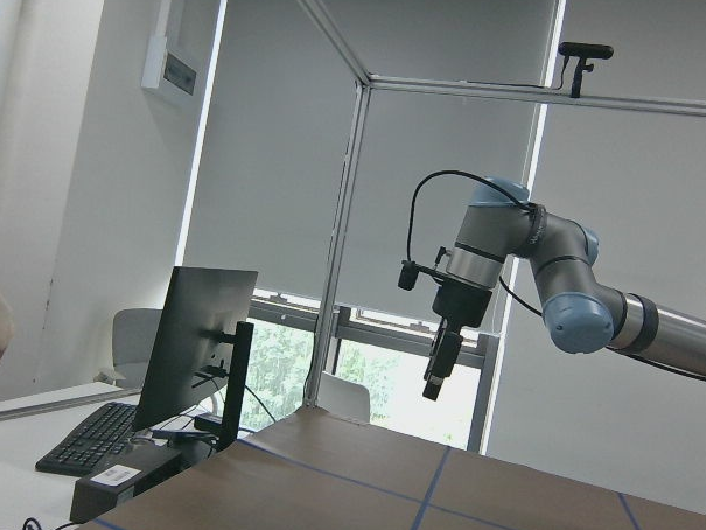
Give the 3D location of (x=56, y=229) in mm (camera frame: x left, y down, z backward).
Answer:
(1171, -141, -2132)

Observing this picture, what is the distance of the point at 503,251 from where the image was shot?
75.2cm

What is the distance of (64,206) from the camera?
2.13 m

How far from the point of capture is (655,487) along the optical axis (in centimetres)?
226.5

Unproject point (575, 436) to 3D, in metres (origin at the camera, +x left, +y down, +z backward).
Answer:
(-0.970, 0.744, -2.359)

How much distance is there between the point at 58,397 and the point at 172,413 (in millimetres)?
547

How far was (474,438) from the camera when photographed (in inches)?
105.10

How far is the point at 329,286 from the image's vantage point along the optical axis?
1.47 m

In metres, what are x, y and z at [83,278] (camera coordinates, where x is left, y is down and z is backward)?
(1.143, 0.057, -2.290)

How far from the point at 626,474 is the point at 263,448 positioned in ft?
6.11

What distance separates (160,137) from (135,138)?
18.0cm

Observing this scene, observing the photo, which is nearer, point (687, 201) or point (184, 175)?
point (687, 201)

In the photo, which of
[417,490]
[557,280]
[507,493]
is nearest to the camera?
[557,280]

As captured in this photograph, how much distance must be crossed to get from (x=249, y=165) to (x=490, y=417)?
1.75 meters

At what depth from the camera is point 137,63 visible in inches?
93.62

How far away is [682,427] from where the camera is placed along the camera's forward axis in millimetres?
2256

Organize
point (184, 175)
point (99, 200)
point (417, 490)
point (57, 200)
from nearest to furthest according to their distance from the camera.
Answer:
1. point (417, 490)
2. point (57, 200)
3. point (99, 200)
4. point (184, 175)

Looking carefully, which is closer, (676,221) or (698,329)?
(698,329)

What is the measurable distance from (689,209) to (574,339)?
201.9 cm

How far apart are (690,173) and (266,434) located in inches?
83.81

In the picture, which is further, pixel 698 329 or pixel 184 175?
pixel 184 175

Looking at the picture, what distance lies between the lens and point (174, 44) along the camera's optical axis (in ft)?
8.25

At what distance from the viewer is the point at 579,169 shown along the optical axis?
243.9 cm
